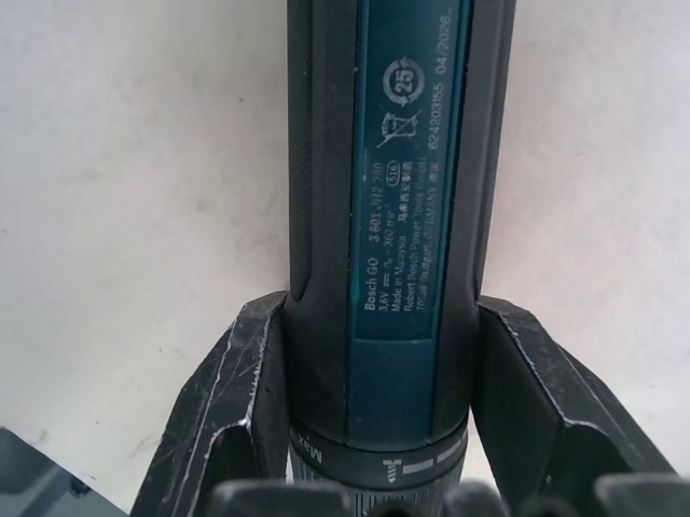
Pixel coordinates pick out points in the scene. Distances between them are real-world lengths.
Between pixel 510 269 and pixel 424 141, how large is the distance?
0.05 metres

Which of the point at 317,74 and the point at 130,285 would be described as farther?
the point at 130,285

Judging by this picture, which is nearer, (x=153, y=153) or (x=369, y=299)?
(x=369, y=299)

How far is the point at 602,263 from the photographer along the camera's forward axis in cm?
9.6

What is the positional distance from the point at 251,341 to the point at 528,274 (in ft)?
0.21

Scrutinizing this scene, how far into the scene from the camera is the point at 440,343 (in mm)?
72

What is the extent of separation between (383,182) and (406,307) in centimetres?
2.0

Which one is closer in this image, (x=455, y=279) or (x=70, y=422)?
(x=455, y=279)

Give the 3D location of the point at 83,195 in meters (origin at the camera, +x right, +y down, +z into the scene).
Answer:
(-0.061, -0.014, 0.097)

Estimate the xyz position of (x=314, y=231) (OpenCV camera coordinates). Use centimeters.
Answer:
(-0.5, -0.4, 6.8)

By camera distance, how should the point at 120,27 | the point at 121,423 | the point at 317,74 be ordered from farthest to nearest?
1. the point at 121,423
2. the point at 120,27
3. the point at 317,74

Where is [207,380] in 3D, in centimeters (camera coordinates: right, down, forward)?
(-2.1, 1.9, 6.4)

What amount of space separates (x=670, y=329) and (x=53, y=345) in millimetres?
158

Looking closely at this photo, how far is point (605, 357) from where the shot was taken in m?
0.10

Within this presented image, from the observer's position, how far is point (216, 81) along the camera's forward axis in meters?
0.09

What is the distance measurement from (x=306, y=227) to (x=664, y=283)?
8.6 centimetres

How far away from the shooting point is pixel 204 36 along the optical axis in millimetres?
83

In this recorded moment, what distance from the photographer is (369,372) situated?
0.235 feet

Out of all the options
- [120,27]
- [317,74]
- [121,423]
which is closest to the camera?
[317,74]

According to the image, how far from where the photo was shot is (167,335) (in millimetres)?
109

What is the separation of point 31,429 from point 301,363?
0.10 metres

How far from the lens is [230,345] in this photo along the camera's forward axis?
7.0 cm

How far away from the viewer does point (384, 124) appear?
0.198ft
